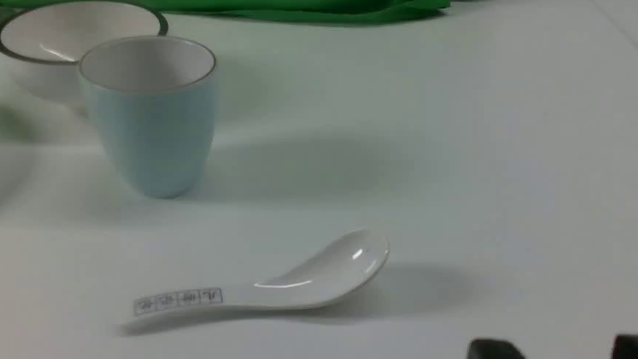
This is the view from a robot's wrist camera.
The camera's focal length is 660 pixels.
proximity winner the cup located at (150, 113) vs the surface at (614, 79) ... The cup located at (150, 113).
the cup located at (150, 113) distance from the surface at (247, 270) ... 0.094 m.
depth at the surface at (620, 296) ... 0.333 m.
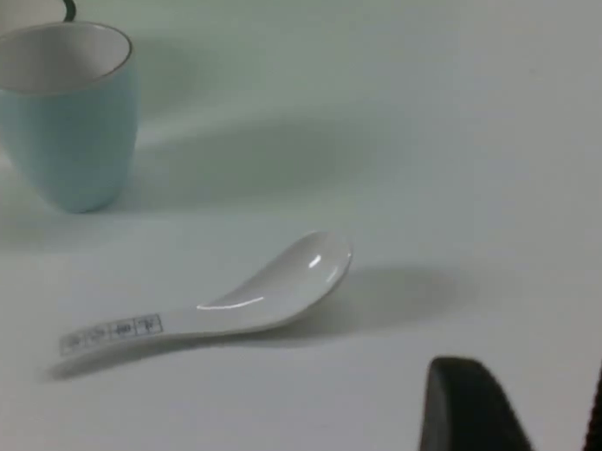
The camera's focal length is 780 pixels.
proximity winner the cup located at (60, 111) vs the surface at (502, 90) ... The cup located at (60, 111).
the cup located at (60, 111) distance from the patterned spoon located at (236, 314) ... 0.117 m.
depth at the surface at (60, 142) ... 0.346 m.
